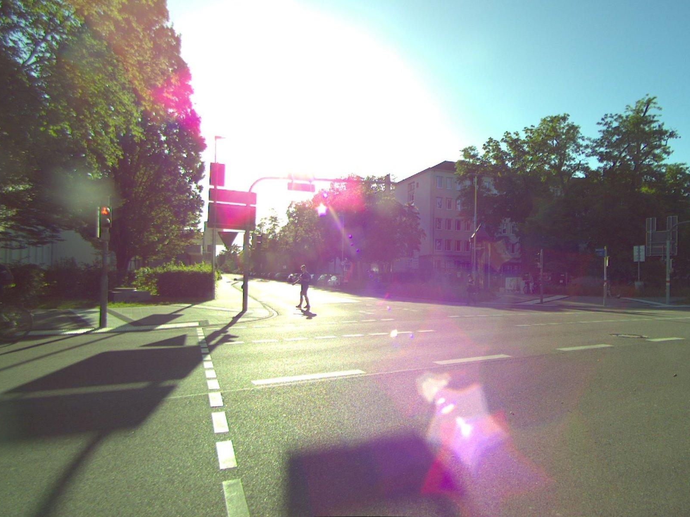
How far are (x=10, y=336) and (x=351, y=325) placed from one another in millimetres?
7196

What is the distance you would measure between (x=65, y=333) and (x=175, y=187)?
16698 mm

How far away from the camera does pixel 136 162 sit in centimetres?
2560

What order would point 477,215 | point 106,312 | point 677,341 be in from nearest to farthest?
point 677,341
point 106,312
point 477,215

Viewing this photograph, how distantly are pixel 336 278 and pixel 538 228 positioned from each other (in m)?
23.7

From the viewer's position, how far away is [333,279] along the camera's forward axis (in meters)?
54.1

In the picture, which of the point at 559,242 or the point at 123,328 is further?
the point at 559,242

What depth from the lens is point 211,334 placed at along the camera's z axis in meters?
9.42

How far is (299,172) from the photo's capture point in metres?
18.7

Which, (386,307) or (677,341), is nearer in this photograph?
(677,341)

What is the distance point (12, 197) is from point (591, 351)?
62.3 ft

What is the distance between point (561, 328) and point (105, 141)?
1309cm

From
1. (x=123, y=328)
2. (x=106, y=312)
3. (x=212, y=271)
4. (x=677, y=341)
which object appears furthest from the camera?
(x=212, y=271)

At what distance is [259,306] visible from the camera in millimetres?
18045

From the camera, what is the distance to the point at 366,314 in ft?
45.7

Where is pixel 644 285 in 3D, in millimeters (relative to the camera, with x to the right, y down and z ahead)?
(25031, 2191, 34275)

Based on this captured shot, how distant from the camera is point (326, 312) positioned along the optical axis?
48.4ft

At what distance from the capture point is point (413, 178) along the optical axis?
71172 mm

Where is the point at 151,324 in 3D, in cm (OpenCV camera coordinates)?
(-512, 169, 1153)

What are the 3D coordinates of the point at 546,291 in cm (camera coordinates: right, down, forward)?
(1606, 258, 3317)

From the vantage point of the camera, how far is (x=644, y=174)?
37.4 meters

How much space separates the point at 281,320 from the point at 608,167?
37.6 metres

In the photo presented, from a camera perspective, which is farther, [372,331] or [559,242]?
[559,242]
